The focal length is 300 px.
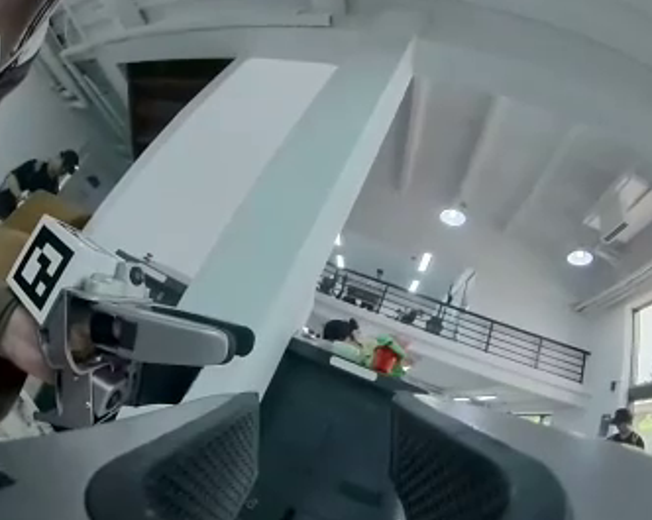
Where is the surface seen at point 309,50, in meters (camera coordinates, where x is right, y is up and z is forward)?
(-0.081, 1.093, 1.342)

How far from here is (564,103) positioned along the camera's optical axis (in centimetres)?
103.5

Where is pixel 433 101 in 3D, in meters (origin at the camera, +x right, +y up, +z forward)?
(2.075, 3.037, 5.112)

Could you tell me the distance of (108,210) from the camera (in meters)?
1.092

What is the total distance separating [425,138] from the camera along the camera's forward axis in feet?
19.449

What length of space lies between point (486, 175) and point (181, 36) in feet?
20.582

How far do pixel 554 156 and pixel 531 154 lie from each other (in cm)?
45.6

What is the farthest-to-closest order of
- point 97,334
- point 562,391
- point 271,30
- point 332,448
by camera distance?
point 562,391, point 271,30, point 332,448, point 97,334

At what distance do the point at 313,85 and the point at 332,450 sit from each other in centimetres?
155.3

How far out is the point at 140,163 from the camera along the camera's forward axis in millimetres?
1192

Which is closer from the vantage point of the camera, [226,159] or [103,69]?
[226,159]

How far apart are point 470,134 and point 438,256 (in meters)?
3.777

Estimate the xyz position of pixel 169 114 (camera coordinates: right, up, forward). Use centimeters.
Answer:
(-135.7, 126.4, 223.4)

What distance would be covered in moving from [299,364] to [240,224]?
427 millimetres

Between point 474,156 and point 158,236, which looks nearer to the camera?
point 158,236

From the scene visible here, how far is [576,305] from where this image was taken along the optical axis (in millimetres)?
6041

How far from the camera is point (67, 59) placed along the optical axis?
6.384 ft

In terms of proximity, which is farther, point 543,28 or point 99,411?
point 543,28

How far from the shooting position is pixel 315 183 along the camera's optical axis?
2.380 ft

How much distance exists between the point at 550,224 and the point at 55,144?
29.518 feet

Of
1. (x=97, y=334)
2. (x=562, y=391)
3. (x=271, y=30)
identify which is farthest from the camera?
(x=562, y=391)

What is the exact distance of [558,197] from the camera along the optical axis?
530.6 cm

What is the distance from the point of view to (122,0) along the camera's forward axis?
1450 millimetres
